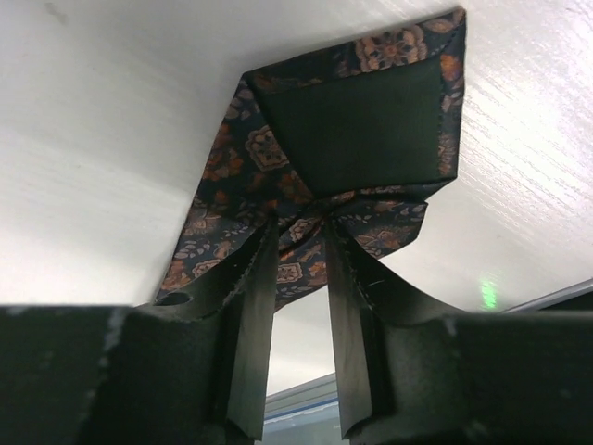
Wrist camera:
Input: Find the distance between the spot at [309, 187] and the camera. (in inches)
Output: 5.4 in
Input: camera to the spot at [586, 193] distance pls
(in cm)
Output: 16.0 cm
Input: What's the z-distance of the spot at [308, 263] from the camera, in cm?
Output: 17.7 cm
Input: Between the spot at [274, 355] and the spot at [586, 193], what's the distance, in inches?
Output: 8.2 in
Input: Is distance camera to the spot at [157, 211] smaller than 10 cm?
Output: no
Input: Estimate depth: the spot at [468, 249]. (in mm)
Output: 185 mm
